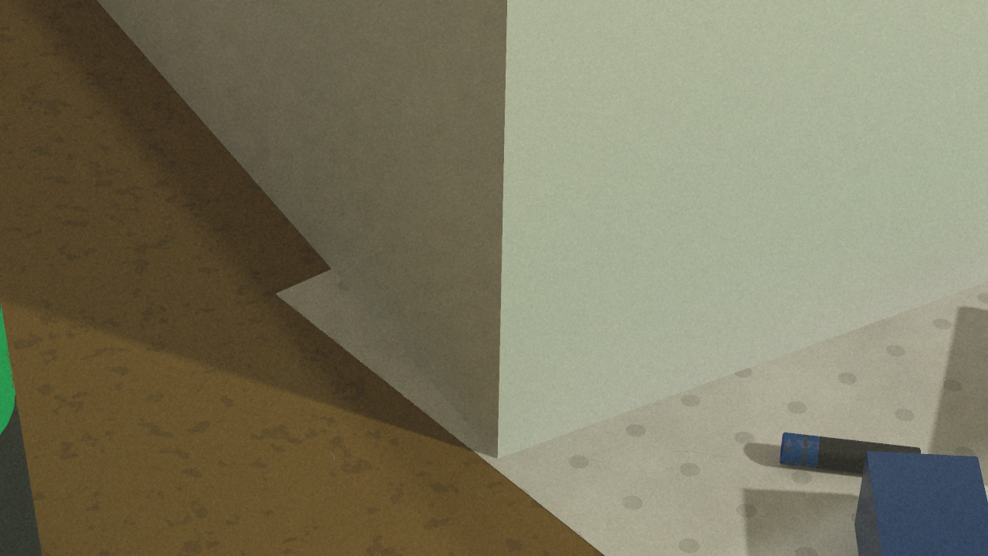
the camera and the battery at (831, 452) more than 10 inches apart? Answer yes or no.
Yes.
What's the distance to the point at (907, 146) from the camera position? Measure in inches. Roughly is fine. Digits only.
25
What's the distance from my viewpoint to the point at (932, 527)? Measure in inches. Roughly is fine. Digits only.
22
For this image, determine the depth of the point at (548, 185). Measure in inches. Roughly is fine. Digits only.
22
I need to know which is nearer the camera, the point at (20, 439) or the point at (451, 394).
point at (20, 439)
